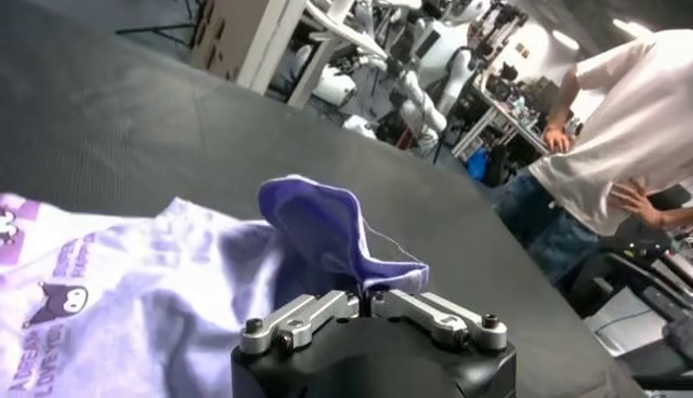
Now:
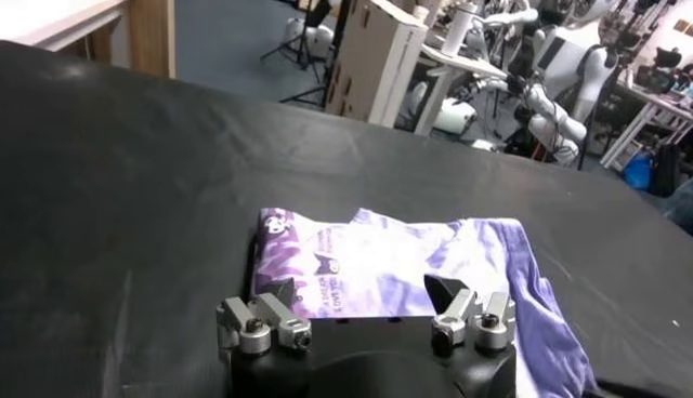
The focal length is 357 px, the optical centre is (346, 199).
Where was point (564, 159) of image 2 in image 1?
[426, 147]
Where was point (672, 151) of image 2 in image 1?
[502, 151]
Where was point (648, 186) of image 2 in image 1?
[482, 177]
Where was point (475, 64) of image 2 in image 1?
[359, 37]
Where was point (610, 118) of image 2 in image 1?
[464, 114]
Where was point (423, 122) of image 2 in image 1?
[302, 88]
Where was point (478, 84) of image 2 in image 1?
[360, 60]
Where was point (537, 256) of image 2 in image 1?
[385, 255]
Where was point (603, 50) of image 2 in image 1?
[468, 52]
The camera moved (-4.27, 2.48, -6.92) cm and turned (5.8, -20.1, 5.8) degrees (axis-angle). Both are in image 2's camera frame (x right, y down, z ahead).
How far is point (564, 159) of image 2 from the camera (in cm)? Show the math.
In image 1: (426, 147)
Lens distortion: small
Corrected for the turn = (426, 147) rotated by (-5.8, 20.1, -5.8) degrees = (568, 163)
Parallax in x = 568 - 564 = 4 px, too small to triangulate
Depth by eye ~ 209.2 cm
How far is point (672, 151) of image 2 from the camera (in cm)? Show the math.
In image 1: (502, 151)
Lens distortion: small
Corrected for the turn = (502, 151) rotated by (-5.8, 20.1, -5.8) degrees = (677, 153)
Parallax in x = 677 - 672 = 5 px, too small to triangulate
Depth by eye ~ 334.2 cm
